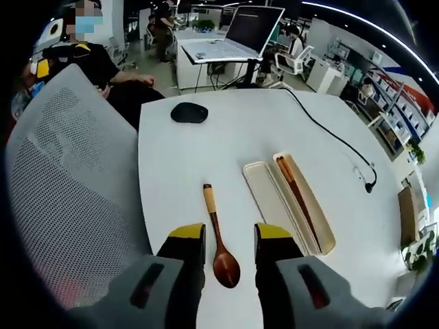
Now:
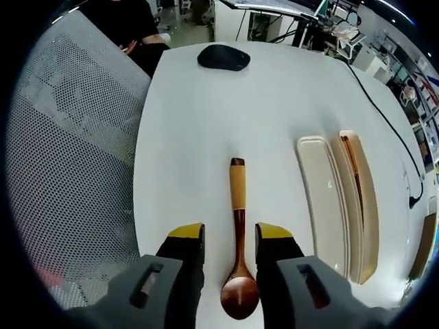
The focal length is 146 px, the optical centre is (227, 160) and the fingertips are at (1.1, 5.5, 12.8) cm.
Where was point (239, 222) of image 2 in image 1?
[214, 220]
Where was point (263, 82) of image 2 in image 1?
[219, 129]
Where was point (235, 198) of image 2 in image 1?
[209, 207]
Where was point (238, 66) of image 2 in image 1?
[200, 120]
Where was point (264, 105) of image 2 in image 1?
[220, 147]
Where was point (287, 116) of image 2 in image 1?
[236, 151]
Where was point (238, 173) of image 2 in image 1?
[209, 192]
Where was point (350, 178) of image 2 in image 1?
[286, 185]
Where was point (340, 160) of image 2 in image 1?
[276, 174]
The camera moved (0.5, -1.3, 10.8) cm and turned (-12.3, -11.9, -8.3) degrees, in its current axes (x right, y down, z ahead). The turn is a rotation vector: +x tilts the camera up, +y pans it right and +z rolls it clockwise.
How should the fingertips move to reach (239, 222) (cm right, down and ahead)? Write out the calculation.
In image 1: (214, 220)
Lens distortion: small
Without the rotation = (214, 220) rotated by (12.3, 11.9, 8.3) degrees = (238, 186)
Shift in y = 186 - 222 = -36 px
Pixels from centre = 186 - 160 = 26 px
Depth = (focal length * move down - pixels from centre * move ahead) / shift = (146 * (-1.3) - 26 * 10.8) / (-36) = (-189.8 - 280.8) / (-36) = -470.6 / (-36) = 13.1 cm
Right of the camera ≈ 1.1 cm
Down from the camera ≈ 6.0 cm
Offset = (right, down, depth) - fingertips = (1.1, 6.0, 13.1) - (1.1, 5.5, 12.8) = (0.0, 0.5, 0.3) cm
If I closed now, would that point be between the fingertips? yes
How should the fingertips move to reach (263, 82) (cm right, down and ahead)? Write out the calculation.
In image 1: (219, 129)
Lens distortion: too large to triangulate
Estimated depth ≈ 21.8 cm
Right of the camera ≈ 6.1 cm
Down from the camera ≈ -13.3 cm
Offset = (right, down, depth) - fingertips = (6.1, -13.3, 21.8) - (1.1, 5.5, 12.8) = (5.0, -18.8, 9.0) cm
If I closed now, would that point be between the fingertips? no
